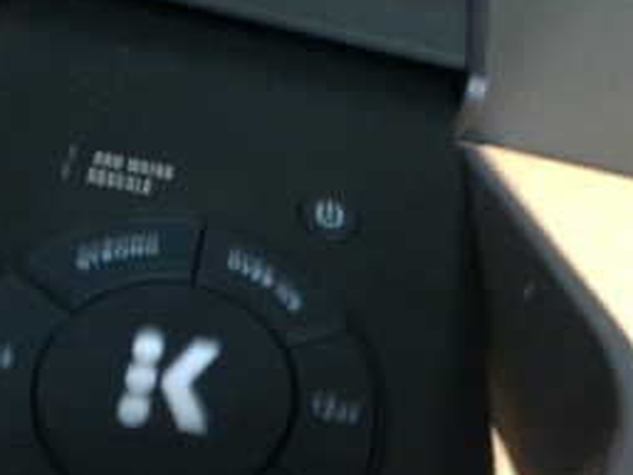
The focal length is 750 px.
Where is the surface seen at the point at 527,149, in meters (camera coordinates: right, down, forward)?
(0.156, -0.065, 0.561)

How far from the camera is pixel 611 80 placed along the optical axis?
470mm

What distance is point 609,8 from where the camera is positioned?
1.380 ft

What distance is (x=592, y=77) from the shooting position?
0.473m

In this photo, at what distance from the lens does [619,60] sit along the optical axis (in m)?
0.454

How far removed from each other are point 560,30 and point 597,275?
0.183 meters

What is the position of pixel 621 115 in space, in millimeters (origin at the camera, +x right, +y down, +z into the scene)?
(200, -80, 499)

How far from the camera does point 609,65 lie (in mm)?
459

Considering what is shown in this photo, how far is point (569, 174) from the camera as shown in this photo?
575mm

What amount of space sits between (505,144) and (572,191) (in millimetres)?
62

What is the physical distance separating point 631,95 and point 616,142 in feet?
0.190

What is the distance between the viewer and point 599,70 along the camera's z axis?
1.527 feet

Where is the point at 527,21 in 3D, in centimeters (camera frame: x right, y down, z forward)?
(12.5, -12.8, 45.3)

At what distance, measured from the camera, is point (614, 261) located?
21.58 inches

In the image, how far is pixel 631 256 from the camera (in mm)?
554
